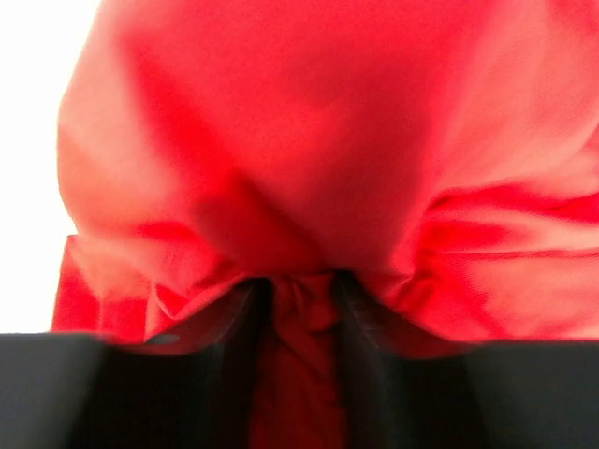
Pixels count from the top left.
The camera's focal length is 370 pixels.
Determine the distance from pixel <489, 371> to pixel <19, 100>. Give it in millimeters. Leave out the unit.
285
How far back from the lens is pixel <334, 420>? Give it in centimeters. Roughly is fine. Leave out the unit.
12
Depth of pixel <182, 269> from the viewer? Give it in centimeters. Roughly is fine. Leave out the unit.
12
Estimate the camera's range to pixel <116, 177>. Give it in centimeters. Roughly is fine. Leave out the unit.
11
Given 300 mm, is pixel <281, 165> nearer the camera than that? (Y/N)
Y.
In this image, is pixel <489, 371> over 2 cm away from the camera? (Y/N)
Y.
